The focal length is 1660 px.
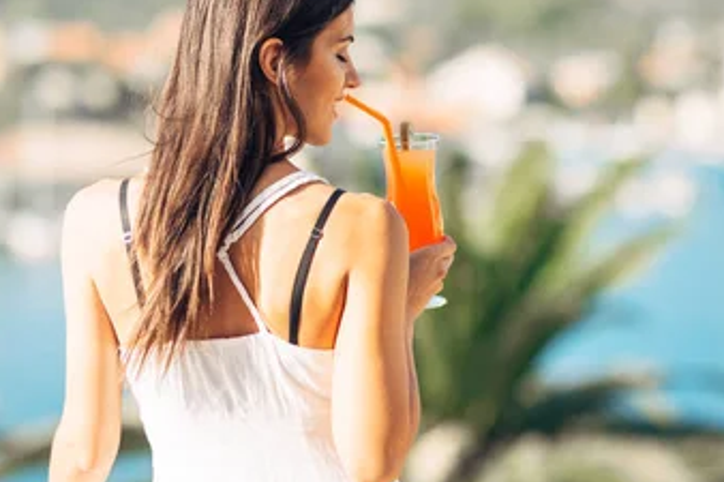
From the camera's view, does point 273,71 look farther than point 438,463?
No

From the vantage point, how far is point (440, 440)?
758 centimetres

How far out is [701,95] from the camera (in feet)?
67.8

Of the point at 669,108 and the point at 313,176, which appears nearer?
the point at 313,176

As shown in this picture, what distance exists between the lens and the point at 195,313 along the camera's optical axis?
1.34 metres

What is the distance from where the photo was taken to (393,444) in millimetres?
1334

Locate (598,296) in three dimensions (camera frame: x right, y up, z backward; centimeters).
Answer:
(117, -28, -821)

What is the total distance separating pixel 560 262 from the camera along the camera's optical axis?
8143 mm

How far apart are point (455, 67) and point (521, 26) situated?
3.49ft

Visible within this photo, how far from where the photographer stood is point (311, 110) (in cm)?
138

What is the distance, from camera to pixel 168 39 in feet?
69.2

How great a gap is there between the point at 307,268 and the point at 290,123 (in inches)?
5.2

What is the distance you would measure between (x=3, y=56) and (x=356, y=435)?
20.9 metres

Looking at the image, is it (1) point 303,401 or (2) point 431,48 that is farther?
(2) point 431,48

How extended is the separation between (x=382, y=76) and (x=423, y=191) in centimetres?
1922

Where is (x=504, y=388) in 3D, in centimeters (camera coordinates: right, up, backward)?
(67, -70, -784)

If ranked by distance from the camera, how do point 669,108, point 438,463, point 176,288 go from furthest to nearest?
1. point 669,108
2. point 438,463
3. point 176,288

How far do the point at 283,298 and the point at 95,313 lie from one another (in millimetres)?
193

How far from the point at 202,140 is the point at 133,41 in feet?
66.7

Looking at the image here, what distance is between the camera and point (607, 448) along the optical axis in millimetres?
7789

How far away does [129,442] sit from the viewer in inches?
302

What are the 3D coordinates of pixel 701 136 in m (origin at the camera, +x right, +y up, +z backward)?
(4.19, 1.30, -20.43)

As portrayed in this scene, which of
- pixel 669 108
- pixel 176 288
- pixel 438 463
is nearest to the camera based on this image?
pixel 176 288
